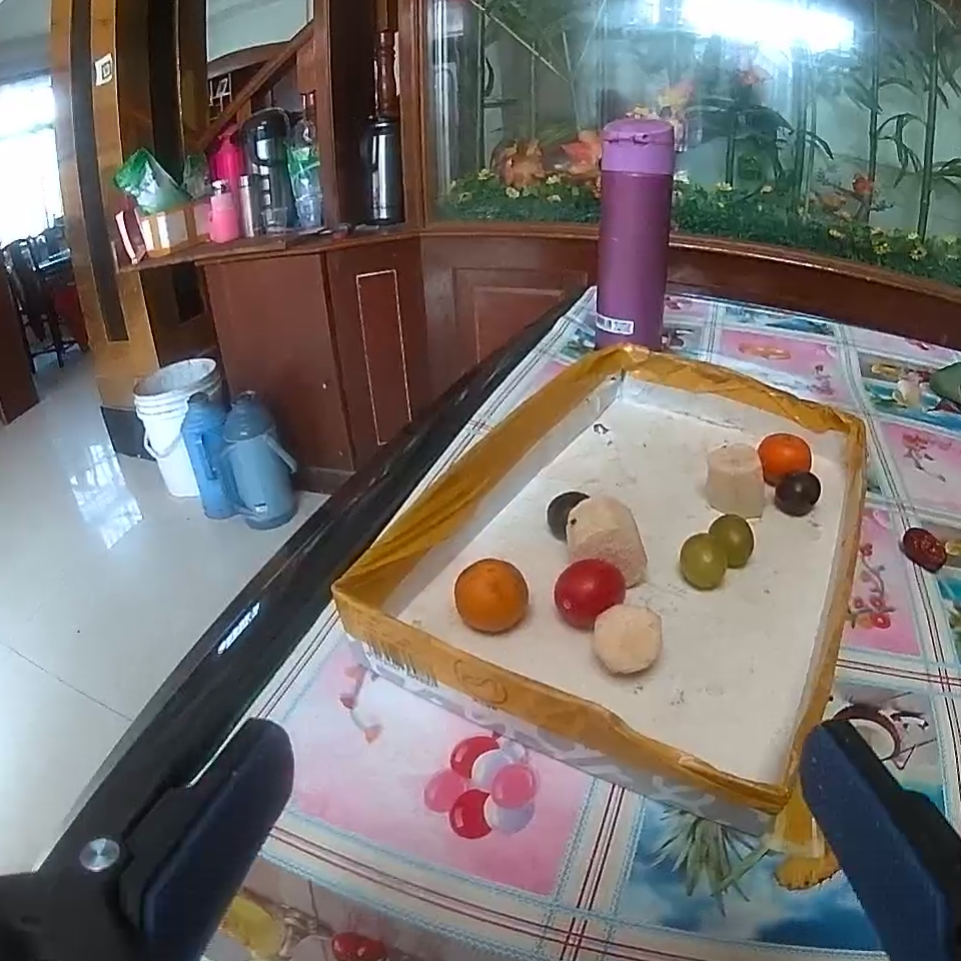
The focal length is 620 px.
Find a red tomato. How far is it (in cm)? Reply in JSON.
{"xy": [590, 585], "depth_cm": 26.0}
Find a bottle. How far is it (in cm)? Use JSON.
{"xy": [305, 147], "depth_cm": 132.4}
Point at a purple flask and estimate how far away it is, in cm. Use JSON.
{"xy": [640, 147], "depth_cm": 41.9}
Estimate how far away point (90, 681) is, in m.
1.147
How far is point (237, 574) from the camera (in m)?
1.457
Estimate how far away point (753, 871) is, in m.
0.179
